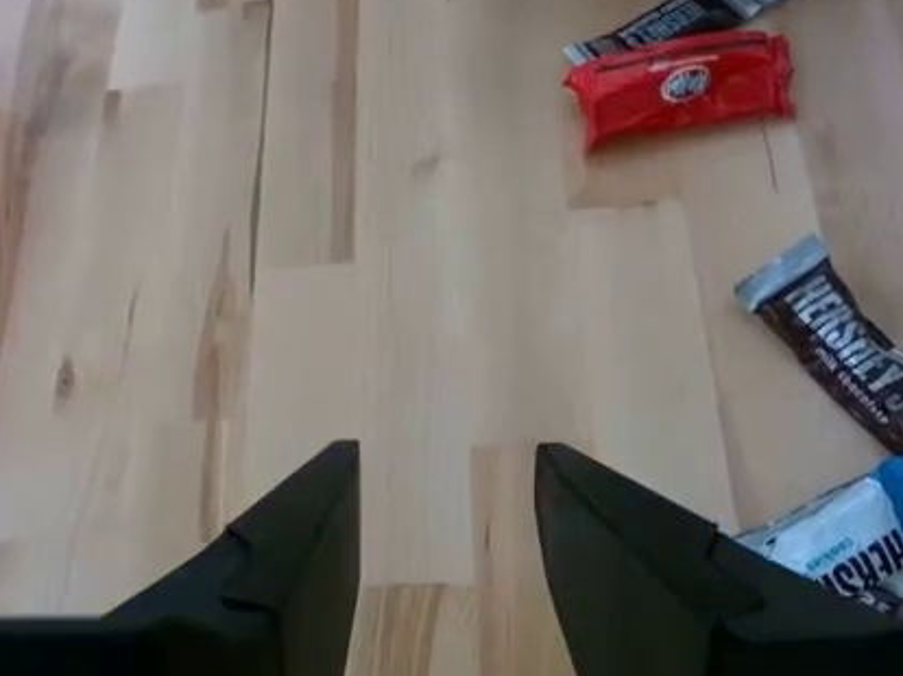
Relative to the gripper in the camera image, which side does the blue-and-white candy located at (851, 550) occupy, right or left? right
Suppose someone pokes the dark bar located at (871, 365) so it slides left in the picture; does it go away from the centre or toward the centre of the frame? toward the centre
